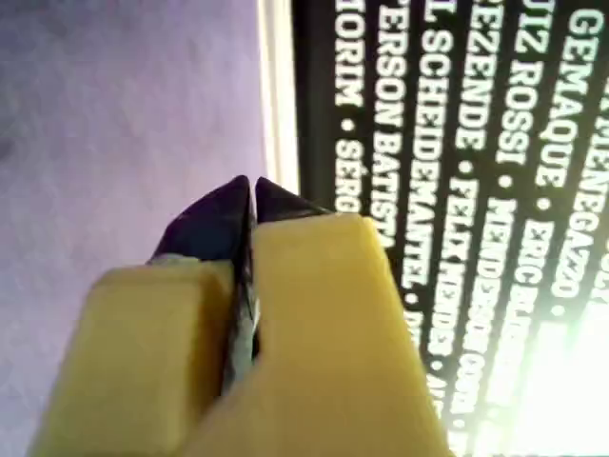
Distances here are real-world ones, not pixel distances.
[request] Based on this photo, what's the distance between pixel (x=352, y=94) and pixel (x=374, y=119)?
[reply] I get 0.035 m.
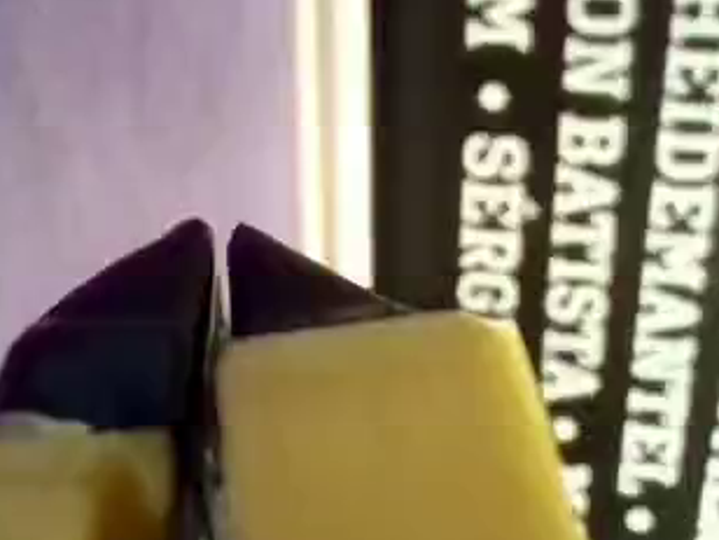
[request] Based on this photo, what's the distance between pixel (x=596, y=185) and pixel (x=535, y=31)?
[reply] I get 0.075 m.
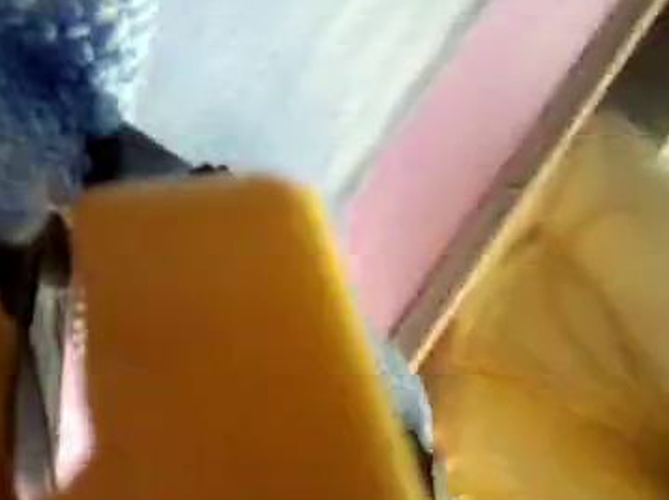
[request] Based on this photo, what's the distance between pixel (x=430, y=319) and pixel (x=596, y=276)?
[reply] I get 0.234 m.
